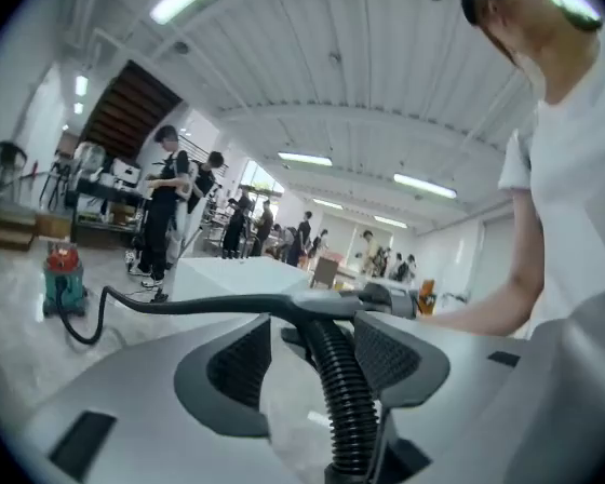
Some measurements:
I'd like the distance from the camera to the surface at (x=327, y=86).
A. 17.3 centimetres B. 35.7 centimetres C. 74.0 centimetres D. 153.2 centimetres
D
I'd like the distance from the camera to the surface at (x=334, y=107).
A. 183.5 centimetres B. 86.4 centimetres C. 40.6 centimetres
A
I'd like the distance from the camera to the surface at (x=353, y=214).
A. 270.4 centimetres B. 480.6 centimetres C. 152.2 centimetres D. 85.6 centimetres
B
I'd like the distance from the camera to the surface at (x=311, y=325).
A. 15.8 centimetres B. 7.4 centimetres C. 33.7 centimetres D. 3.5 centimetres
A
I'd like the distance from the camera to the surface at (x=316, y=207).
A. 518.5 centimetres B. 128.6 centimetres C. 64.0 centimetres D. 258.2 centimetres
A
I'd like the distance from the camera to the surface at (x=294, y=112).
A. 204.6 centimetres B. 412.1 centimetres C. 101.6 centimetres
A
